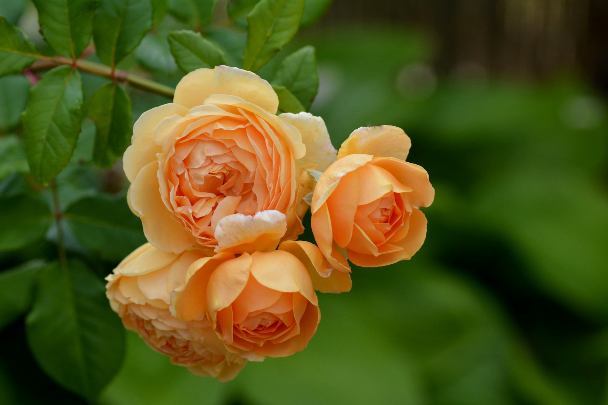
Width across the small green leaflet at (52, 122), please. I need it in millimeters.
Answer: About 24 millimeters
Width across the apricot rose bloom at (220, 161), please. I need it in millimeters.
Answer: About 80 millimeters
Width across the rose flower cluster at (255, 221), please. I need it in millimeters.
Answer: About 129 millimeters
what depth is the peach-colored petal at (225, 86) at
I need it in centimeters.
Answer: About 26.8 centimeters
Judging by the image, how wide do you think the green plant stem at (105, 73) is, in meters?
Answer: About 0.005 meters
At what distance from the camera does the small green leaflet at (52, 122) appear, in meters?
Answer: About 0.289 meters
